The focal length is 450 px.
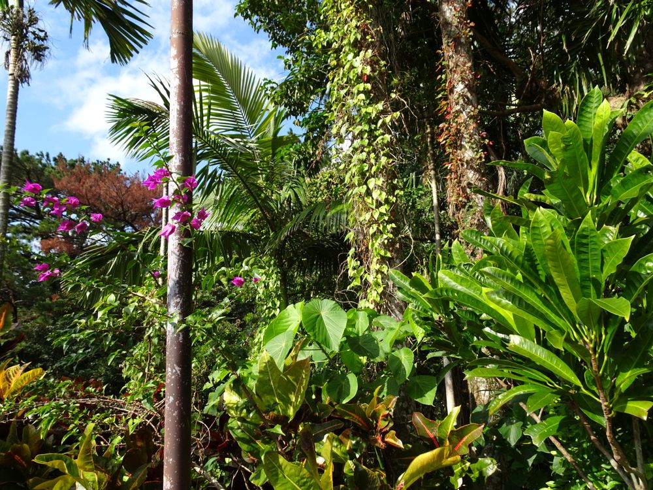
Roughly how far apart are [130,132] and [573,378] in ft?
15.1

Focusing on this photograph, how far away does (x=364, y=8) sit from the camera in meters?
3.33

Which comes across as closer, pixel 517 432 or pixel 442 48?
pixel 517 432

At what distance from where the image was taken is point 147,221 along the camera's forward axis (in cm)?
1495

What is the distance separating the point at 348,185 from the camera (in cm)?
341

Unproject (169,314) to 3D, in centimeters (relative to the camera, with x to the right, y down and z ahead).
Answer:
(-55, 24, 156)

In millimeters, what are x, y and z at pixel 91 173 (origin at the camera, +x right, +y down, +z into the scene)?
(-7903, -2400, 15008)

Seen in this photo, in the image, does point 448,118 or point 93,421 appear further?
point 448,118

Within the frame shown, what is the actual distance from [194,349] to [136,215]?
14.1 m

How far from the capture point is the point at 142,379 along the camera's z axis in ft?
7.36

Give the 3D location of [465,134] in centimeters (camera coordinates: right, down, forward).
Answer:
(112, -89, 361)

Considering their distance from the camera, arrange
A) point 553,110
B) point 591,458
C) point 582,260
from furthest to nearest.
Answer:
point 553,110, point 591,458, point 582,260

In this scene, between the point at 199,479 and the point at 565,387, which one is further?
the point at 199,479

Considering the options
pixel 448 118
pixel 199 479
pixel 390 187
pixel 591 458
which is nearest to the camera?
pixel 591 458

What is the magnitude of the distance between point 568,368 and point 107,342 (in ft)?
5.77

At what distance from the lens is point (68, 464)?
1.59 meters

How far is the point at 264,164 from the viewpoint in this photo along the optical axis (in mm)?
4805

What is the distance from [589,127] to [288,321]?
1.22 metres

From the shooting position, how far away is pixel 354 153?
10.6 feet

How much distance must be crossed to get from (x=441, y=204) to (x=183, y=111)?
13.9 ft

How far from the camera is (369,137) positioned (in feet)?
10.4

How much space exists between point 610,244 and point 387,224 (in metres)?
1.89

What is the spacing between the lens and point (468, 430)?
1497 millimetres
